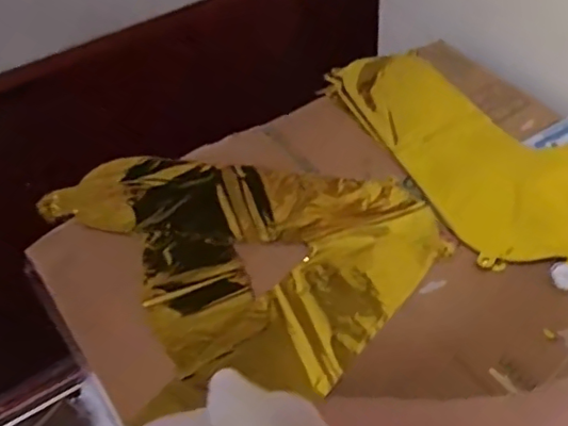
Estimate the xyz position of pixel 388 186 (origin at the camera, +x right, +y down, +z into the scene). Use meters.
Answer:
(0.110, -0.027, 0.657)

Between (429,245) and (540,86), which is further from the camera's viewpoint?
(540,86)

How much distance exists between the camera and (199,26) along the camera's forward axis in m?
1.06

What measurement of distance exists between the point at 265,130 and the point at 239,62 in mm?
414

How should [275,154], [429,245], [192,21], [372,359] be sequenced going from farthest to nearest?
[192,21]
[275,154]
[429,245]
[372,359]

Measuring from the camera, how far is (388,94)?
770 mm

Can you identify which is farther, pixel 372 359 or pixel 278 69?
pixel 278 69

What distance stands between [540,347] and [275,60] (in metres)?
0.78

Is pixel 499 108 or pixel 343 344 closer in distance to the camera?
pixel 343 344

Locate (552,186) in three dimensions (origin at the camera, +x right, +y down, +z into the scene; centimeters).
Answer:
(28.0, -2.7, 64.3)

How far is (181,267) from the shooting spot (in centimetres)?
62.8

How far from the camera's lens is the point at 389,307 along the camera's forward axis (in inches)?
22.54

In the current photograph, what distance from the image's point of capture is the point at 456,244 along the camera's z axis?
602 mm

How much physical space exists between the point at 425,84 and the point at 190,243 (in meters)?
0.35

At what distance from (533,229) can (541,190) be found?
60 millimetres

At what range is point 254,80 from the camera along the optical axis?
1158 mm

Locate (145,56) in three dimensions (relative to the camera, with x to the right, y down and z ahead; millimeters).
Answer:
(-220, -248, 1012)

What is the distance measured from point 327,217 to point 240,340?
15.1 centimetres

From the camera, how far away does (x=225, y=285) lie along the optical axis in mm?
600

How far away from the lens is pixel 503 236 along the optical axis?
599 millimetres

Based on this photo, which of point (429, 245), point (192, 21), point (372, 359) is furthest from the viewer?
point (192, 21)

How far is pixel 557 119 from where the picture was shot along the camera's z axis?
0.72 meters

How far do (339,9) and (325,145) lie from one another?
459 millimetres
